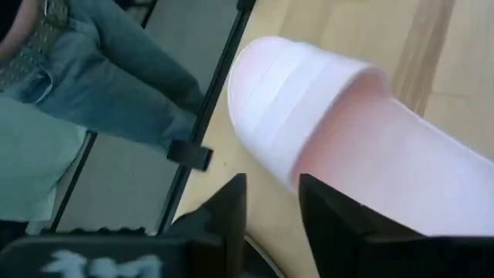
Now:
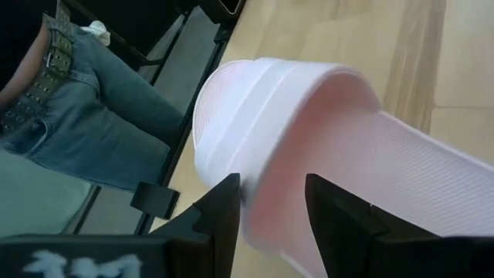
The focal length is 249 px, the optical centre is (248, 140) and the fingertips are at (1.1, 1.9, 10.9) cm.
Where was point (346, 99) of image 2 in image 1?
[366, 86]
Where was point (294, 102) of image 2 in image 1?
[330, 97]
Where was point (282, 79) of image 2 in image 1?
[319, 70]
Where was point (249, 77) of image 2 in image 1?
[286, 60]
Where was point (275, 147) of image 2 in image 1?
[309, 136]
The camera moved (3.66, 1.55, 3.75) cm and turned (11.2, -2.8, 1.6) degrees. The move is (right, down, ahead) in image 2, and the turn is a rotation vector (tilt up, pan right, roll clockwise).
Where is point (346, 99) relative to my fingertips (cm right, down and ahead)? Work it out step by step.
Same point in image 1: (366, 86)
Lens distortion: small
Corrected for the turn = (366, 86) rotated by (-11.2, 2.8, -1.6) degrees = (377, 131)
Disparity in y = 131 − 99 = 32 px
Pixels from centre = 131 − 140 = -9 px
Depth = (focal length × move down − pixels from centre × move ahead) ÷ disparity = (249 × 1.55 − (-9) × 3.75) ÷ 32 = (385.95 − (-33.75)) ÷ 32 = 419.7 ÷ 32 = 13.1 cm
Right of the camera = (x − centre x) × depth ÷ focal length = (346 − 248) × 13.1 ÷ 249 = 5.2 cm
Down from the camera = (y − centre y) × depth ÷ focal length = (99 − 140) × 13.1 ÷ 249 = -2.2 cm
Offset = (right, down, depth) − fingertips = (5.2, -2.2, 13.1) − (1.1, 1.9, 10.9) = (4.1, -4.1, 2.2) cm
Would the fingertips close on that exact spot? no
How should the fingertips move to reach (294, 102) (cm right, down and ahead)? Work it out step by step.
Same point in image 1: (330, 97)
Lens distortion: small
Corrected for the turn = (330, 97) rotated by (-11.2, 2.8, -1.6) degrees = (342, 143)
Disparity in x = 342 − 294 = 48 px
Pixels from centre = 342 − 248 = 94 px
Depth = (focal length × move right − pixels from centre × move ahead) ÷ disparity = (249 × 3.66 − 94 × 3.75) ÷ 48 = (911.34 − 352.5) ÷ 48 = 558.84 ÷ 48 = 11.6 cm
Right of the camera = (x − centre x) × depth ÷ focal length = (294 − 248) × 11.6 ÷ 249 = 2.1 cm
Down from the camera = (y − centre y) × depth ÷ focal length = (102 − 140) × 11.6 ÷ 249 = -1.8 cm
Offset = (right, down, depth) − fingertips = (2.1, -1.8, 11.6) − (1.1, 1.9, 10.9) = (1.0, -3.7, 0.7) cm
Would the fingertips close on that exact spot? no
